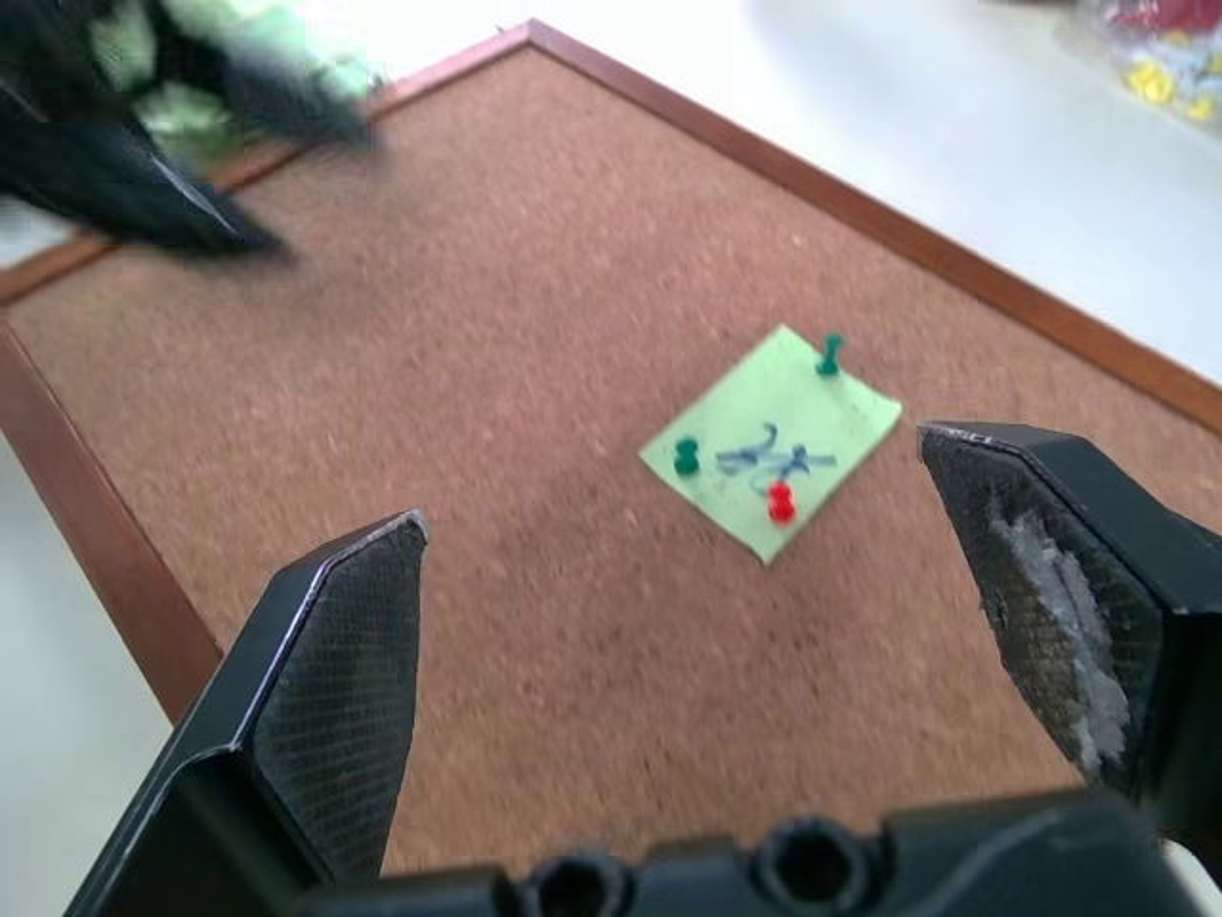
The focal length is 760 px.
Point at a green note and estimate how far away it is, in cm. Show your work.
Position in the image: (774, 421)
Edges: (717, 382), (833, 490)
Apparent size = sqrt((833 - 717)^2 + (490 - 382)^2) = 158 px
Actual size ≈ 5.2 cm
Distance from the camera = focal length * actual size / apparent size = 760 * 5.2 / 158 = 25.0 cm
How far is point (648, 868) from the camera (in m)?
0.047
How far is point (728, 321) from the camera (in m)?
0.270
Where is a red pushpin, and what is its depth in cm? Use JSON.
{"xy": [783, 511], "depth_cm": 22.4}
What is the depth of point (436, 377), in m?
0.254
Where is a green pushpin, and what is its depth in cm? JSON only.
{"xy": [833, 342], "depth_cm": 25.6}
